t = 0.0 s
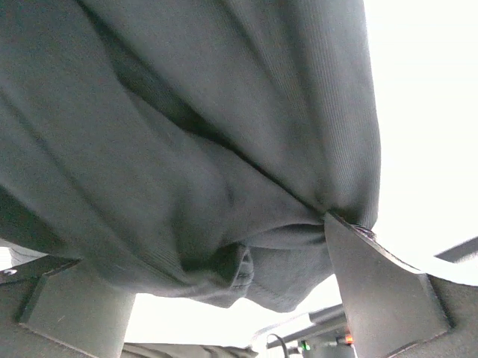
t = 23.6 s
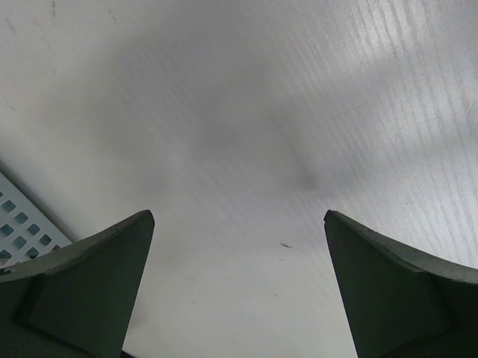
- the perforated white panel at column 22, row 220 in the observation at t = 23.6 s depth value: 19.2 centimetres
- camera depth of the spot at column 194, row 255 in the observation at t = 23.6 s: 21.0 centimetres
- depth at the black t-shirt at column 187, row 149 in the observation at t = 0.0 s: 10.0 centimetres
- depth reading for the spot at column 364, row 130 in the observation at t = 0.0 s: 10.8 centimetres
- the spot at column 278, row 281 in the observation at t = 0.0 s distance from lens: 16.1 centimetres
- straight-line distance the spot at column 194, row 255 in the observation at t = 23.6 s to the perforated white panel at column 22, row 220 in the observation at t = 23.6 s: 11.6 centimetres
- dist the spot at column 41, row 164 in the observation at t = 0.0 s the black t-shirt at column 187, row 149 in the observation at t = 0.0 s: 4.5 centimetres
